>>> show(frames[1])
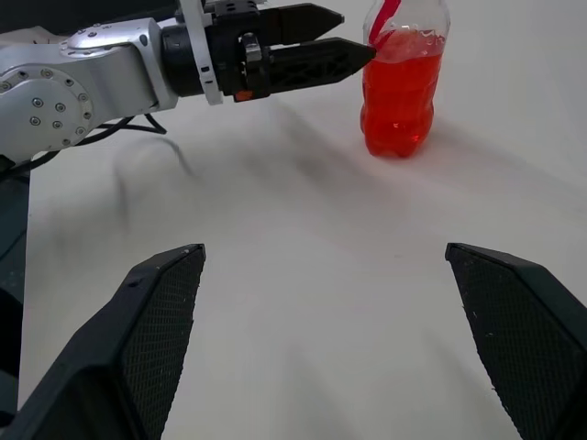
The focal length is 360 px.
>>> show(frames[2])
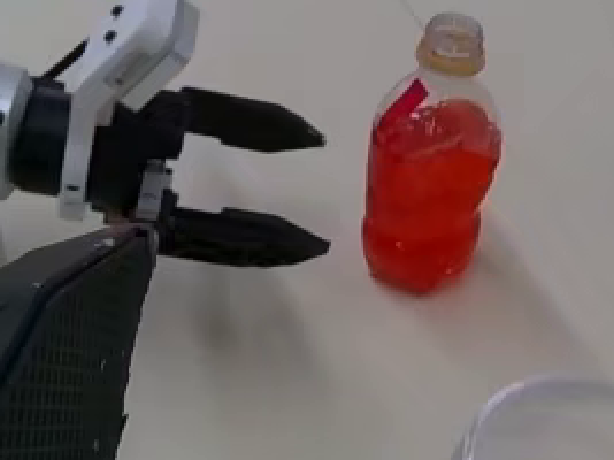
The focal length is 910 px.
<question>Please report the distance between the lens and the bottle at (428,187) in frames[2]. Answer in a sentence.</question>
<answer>From where the picture was taken, the bottle at (428,187) in frames[2] is about 431 mm away.</answer>
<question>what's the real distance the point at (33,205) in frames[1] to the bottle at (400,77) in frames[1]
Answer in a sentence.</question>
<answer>From the point at (33,205) in frames[1] to the bottle at (400,77) in frames[1] it is 340 mm.</answer>
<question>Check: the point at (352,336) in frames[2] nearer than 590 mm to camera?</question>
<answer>yes</answer>
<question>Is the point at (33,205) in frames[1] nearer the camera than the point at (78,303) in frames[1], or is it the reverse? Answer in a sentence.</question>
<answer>Between the point at (33,205) in frames[1] and the point at (78,303) in frames[1], the one closer to the camera is the point at (78,303) in frames[1].</answer>
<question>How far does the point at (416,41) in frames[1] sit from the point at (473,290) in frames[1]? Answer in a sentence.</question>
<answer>A straight line from the point at (473,290) in frames[1] to the point at (416,41) in frames[1] would be 204 mm long.</answer>
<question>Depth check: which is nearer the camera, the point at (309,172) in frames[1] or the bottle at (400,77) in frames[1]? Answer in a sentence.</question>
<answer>Looking at the point at (309,172) in frames[1] and the bottle at (400,77) in frames[1], what sits nearer the lens is the bottle at (400,77) in frames[1].</answer>
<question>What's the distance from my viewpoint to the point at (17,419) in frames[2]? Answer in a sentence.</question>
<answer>The camera sees the point at (17,419) in frames[2] at a depth of 70 mm.</answer>
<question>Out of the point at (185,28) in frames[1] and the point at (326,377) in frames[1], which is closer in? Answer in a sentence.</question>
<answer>Comparing how far the point at (185,28) in frames[1] and the point at (326,377) in frames[1] are from the camera, the nearer is the point at (326,377) in frames[1].</answer>
